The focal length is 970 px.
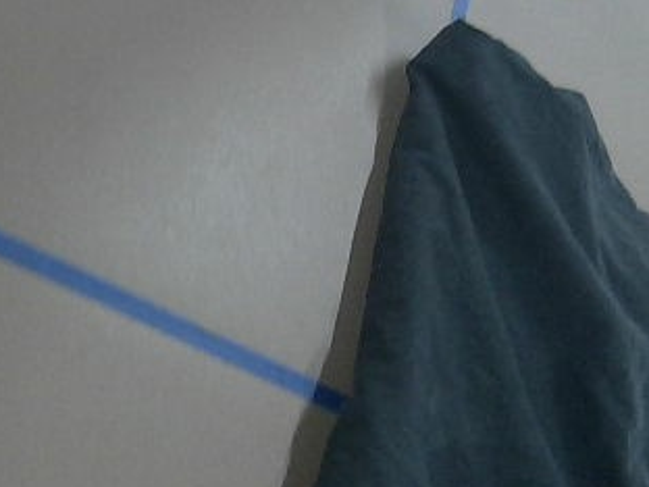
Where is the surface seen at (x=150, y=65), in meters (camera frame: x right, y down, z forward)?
(-0.073, -0.075, 0.411)

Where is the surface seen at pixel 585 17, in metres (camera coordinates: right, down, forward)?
(0.163, -0.140, 0.621)

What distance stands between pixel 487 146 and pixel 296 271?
0.451 ft

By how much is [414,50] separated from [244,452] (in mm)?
240

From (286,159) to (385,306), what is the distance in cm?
8.1

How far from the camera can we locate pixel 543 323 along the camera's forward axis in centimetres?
49.1

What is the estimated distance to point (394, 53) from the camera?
1.650 ft

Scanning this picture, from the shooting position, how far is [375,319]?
0.43m

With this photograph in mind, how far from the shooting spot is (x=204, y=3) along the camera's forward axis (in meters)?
0.44

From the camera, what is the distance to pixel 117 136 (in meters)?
0.39

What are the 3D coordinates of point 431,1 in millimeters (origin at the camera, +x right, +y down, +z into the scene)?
(57, -130, 533)

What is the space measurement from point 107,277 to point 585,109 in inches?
12.06

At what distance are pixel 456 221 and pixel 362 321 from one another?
0.08 metres

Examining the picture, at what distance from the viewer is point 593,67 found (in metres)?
0.61

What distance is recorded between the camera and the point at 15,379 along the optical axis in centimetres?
33.6

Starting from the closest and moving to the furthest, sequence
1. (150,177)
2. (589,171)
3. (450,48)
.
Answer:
(150,177) < (450,48) < (589,171)

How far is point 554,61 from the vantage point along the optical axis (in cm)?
58.6

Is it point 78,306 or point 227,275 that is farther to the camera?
point 227,275

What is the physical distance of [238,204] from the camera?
417 millimetres

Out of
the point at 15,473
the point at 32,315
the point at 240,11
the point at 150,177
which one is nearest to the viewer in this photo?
the point at 15,473

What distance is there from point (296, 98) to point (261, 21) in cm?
3.9

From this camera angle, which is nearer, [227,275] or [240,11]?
[227,275]

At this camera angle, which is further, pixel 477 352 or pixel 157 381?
pixel 477 352
